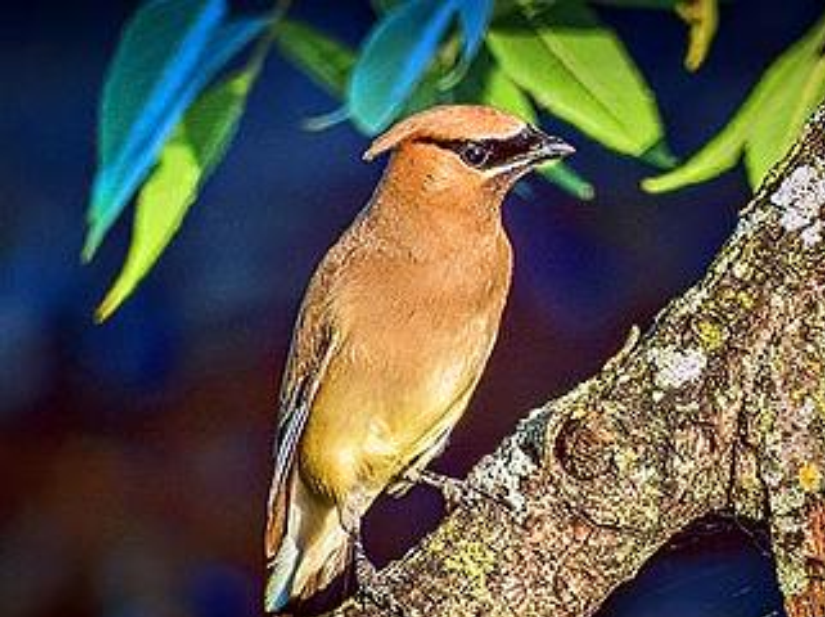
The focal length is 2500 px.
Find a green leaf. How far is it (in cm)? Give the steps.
Position in the image: (178, 181)
Edge pixels: (101, 320), (240, 73)
Size in pixels = sqrt((240 - 101)^2 + (320 - 73)^2) = 283 px
True size ≈ 7.3 cm
Distance from the camera = focal length * true size / size in pixels = 2500 * 7.3 / 283 = 64.5 cm
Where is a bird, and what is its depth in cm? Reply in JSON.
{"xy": [389, 343], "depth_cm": 64.5}
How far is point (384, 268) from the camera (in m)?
0.65
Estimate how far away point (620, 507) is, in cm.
64.1
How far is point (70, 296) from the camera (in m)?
0.66
